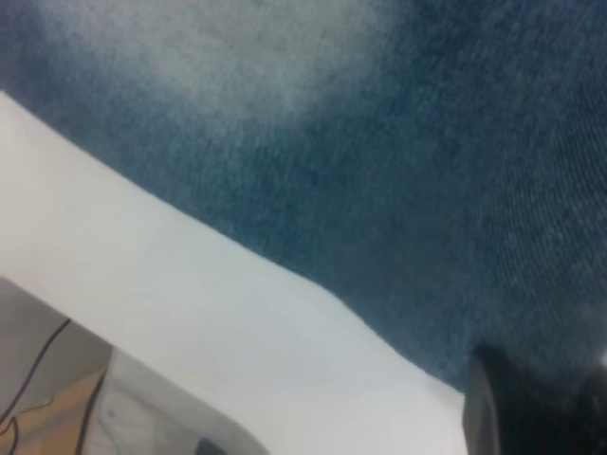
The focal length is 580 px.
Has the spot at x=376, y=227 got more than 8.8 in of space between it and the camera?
Nope.
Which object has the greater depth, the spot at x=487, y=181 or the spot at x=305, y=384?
spot at x=305, y=384
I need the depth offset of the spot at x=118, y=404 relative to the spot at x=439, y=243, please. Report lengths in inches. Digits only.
19.1
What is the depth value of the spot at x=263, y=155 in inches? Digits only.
5.7
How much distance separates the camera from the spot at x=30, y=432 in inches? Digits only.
44.1
